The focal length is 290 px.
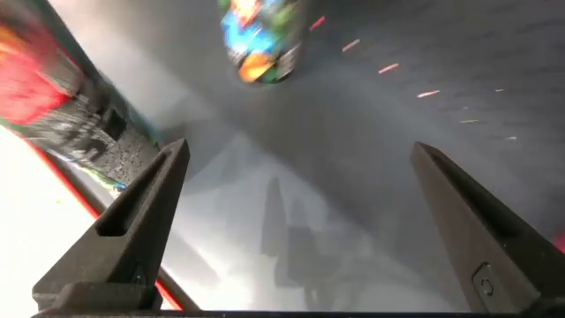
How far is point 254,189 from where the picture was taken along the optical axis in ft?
0.949

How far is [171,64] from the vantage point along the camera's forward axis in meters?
0.358

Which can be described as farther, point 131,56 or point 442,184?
point 131,56

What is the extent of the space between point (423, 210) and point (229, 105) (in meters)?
0.235

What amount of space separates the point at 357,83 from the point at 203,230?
0.243 m

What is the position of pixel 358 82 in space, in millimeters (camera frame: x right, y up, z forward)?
(94, 92, 350)

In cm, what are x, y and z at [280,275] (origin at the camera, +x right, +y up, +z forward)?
(-0.1, -10.3, 25.5)

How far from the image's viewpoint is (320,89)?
0.345 meters

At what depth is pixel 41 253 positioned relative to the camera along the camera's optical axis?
10.36 inches

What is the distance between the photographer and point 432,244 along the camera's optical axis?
0.886 ft

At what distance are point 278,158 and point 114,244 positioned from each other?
0.236m

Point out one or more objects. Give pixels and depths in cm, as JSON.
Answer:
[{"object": "can", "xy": [261, 36], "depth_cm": 28.5}]

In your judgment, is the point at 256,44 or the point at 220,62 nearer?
the point at 256,44

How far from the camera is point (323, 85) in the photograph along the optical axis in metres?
0.348

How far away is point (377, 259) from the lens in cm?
26.3

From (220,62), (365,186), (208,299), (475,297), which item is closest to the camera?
(475,297)

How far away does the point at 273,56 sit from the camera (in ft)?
1.007

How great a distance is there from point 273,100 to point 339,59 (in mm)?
104
